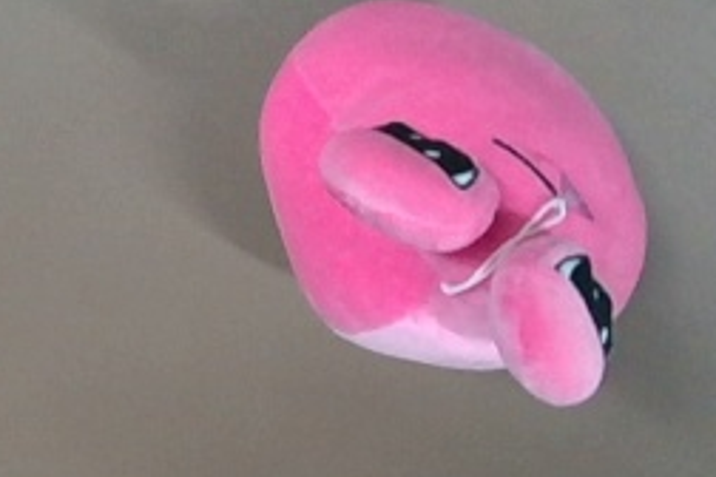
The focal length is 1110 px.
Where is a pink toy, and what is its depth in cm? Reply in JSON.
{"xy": [453, 188], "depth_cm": 36.9}
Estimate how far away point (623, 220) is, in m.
0.460
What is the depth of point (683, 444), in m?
0.583
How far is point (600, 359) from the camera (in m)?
0.387
